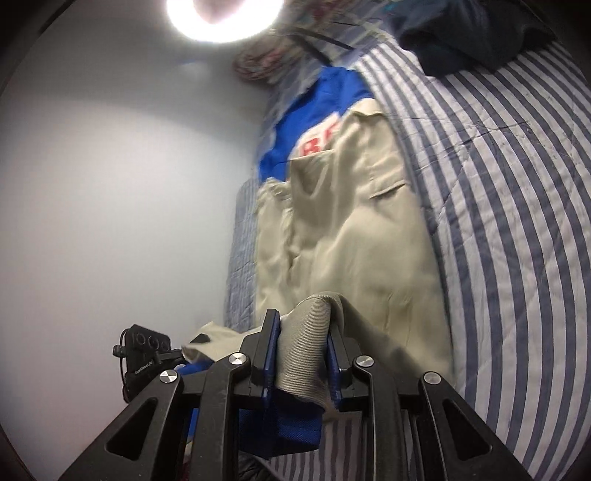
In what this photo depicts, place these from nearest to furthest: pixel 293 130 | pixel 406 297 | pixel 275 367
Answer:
1. pixel 275 367
2. pixel 406 297
3. pixel 293 130

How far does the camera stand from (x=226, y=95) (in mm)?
782

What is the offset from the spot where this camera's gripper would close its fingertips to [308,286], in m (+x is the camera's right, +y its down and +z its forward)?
(0.014, 0.003, 0.155)

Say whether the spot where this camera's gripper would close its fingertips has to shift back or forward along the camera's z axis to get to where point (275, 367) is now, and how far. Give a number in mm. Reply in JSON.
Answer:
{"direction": "back", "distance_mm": 45}

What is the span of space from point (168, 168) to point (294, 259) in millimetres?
583

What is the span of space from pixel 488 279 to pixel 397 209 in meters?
0.107

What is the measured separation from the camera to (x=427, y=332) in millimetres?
153

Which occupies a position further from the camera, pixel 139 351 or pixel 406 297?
pixel 139 351

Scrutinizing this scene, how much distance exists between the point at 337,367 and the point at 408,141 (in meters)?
0.252

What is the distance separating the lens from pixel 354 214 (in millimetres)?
245

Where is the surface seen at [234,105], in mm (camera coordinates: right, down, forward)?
(-261, -634, 790)

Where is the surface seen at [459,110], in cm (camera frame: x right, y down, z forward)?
(17.2, -15.2, 15.7)

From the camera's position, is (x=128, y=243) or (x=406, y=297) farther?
(x=128, y=243)

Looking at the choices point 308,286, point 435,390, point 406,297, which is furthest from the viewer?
point 308,286

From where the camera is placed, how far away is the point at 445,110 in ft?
0.568

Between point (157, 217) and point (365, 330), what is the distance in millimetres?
673

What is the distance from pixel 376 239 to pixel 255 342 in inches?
6.30

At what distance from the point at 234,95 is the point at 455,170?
3.241 ft

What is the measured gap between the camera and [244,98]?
2.704 feet

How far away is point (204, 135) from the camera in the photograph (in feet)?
2.298

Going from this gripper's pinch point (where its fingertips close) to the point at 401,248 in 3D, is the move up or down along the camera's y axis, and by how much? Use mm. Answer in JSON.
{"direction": "up", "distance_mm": 42}

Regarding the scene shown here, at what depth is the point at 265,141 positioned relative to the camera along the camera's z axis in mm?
712

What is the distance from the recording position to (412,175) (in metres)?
0.209

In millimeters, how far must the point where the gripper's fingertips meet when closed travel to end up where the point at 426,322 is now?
108

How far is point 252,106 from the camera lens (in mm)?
837

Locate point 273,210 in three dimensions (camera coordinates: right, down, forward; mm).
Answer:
(-40, -79, 400)
